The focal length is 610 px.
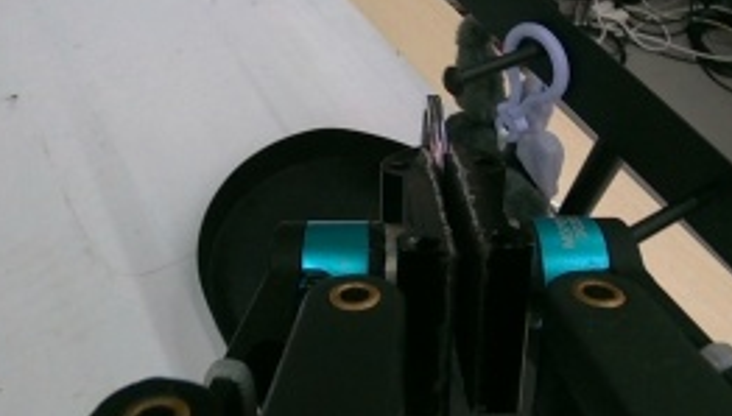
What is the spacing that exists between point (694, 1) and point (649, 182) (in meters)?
1.649

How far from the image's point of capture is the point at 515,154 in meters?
0.230

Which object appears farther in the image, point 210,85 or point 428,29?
point 428,29

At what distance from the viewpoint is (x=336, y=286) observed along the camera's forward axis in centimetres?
7.2

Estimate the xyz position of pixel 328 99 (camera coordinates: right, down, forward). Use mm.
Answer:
(-26, -75, 415)

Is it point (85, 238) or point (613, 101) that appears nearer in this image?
point (613, 101)

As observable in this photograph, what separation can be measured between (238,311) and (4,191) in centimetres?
16.2

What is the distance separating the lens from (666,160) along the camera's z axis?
6.73 inches

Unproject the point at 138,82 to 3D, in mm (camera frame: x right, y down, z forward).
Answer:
(-155, -86, 411)

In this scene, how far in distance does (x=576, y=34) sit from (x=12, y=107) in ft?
1.185

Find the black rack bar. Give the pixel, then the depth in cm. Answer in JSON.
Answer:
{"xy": [621, 104], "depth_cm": 17.7}

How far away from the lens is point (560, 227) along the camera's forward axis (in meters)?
0.084

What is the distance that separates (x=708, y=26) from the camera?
1500mm

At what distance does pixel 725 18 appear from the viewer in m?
1.506

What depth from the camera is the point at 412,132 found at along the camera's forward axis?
404 millimetres

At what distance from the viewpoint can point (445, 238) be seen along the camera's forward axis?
8.5 centimetres

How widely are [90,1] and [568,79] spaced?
1.292 ft

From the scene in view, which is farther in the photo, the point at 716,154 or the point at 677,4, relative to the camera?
the point at 677,4
